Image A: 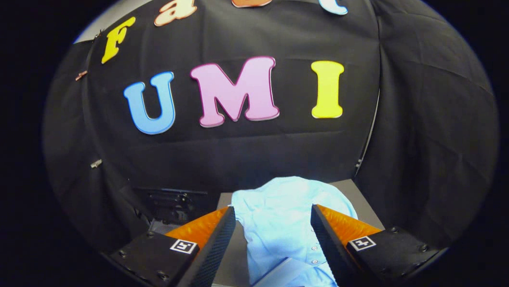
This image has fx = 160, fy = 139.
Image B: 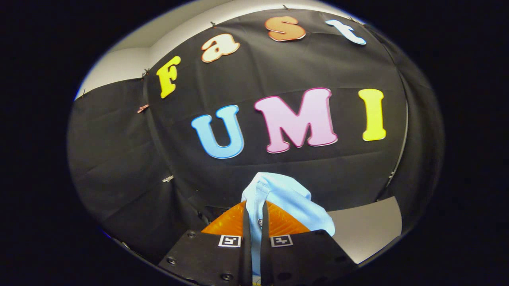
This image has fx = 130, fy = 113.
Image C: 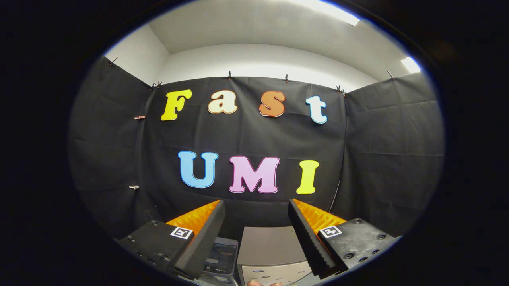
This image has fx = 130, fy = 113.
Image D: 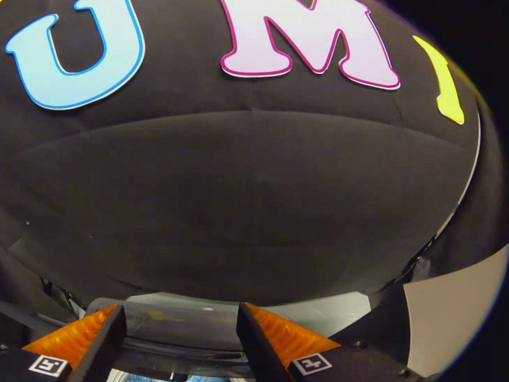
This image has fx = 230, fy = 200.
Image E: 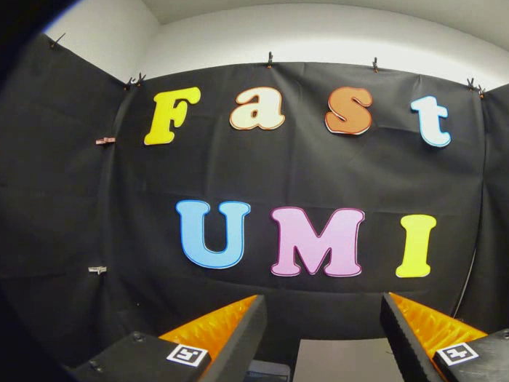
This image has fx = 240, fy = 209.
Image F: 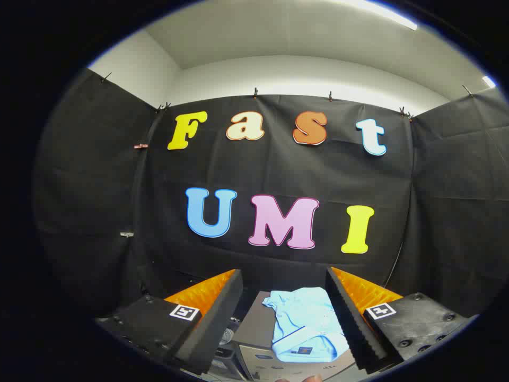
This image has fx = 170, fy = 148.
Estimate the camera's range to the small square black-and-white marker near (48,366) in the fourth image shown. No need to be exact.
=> 3 centimeters
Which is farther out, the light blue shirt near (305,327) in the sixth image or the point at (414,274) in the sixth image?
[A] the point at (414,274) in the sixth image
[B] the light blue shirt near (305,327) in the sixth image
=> [A]
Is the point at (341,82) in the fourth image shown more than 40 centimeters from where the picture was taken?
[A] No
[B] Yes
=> [A]
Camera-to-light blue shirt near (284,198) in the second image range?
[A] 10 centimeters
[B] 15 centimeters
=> [B]
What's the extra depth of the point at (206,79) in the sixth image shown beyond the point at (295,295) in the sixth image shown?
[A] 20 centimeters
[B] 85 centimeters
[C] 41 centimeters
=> [B]
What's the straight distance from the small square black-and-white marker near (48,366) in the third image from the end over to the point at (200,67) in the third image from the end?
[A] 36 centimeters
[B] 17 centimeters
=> [A]
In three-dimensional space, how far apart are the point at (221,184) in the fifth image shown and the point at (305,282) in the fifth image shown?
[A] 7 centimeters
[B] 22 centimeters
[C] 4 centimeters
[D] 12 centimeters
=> [B]
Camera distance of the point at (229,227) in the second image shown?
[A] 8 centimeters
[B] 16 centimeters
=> [A]
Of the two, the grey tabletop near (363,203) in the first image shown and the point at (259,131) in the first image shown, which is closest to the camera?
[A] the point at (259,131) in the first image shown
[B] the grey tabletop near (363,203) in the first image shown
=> [B]
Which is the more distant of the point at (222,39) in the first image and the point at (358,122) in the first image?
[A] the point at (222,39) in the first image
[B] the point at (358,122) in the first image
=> [B]
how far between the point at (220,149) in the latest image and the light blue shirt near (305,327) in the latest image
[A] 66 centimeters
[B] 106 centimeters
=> [B]
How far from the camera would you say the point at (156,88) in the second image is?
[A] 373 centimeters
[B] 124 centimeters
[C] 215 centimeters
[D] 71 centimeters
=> [D]
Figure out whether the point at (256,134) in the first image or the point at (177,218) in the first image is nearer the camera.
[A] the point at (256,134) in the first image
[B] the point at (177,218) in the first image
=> [B]
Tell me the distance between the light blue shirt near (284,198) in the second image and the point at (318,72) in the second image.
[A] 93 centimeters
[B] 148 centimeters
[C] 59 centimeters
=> [C]
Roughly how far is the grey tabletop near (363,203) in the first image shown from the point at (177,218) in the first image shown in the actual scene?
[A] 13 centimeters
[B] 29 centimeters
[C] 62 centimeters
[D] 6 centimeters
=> [C]
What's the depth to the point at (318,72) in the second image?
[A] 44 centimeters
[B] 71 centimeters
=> [A]
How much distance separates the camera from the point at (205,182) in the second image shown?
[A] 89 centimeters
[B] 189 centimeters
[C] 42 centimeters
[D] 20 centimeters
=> [A]
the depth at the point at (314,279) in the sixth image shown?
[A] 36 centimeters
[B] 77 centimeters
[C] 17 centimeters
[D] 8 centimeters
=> [B]
